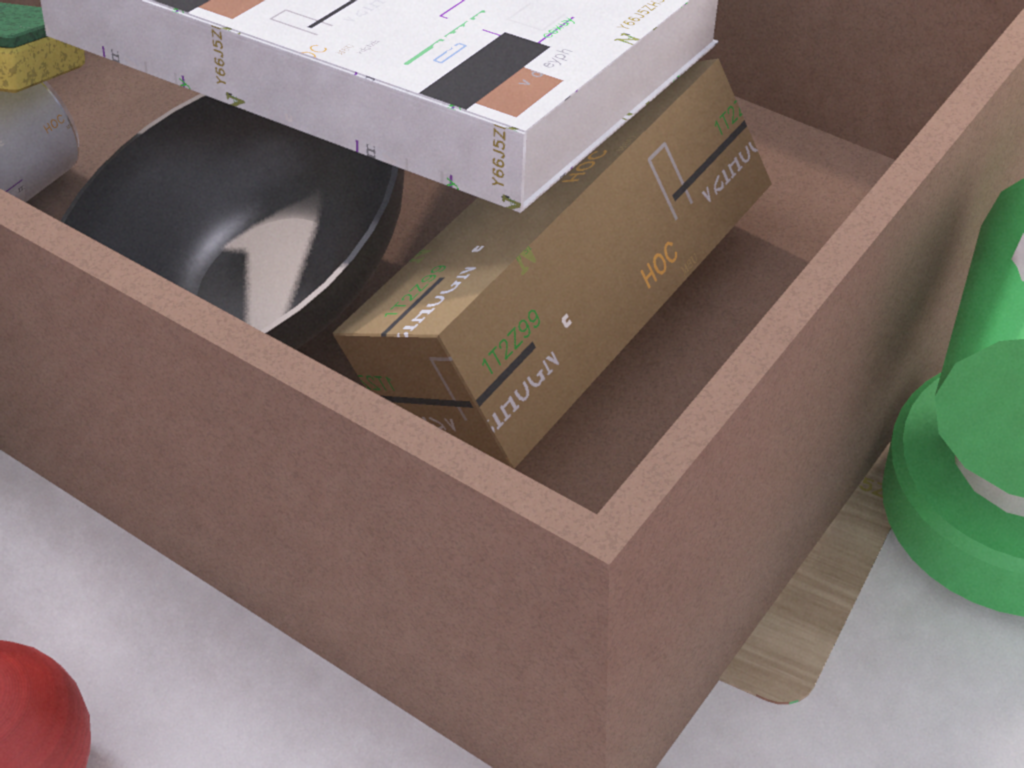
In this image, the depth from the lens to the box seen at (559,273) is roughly 25.5 inches.
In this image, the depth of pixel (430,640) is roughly 21.5 inches.
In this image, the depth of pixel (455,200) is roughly 31.1 inches.
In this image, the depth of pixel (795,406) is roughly 20.8 inches.
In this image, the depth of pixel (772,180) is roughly 31.2 inches.
